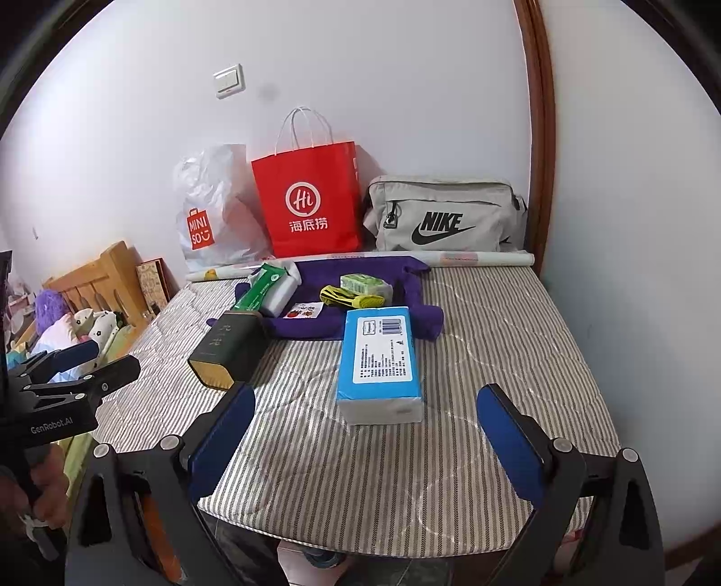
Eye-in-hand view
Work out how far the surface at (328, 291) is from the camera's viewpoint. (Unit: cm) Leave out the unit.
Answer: 45.1
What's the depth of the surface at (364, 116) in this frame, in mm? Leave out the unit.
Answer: 566
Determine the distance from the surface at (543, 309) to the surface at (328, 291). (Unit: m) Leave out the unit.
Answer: 0.391
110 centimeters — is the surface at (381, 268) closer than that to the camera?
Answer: Yes.
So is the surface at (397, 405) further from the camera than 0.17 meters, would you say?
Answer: Yes.
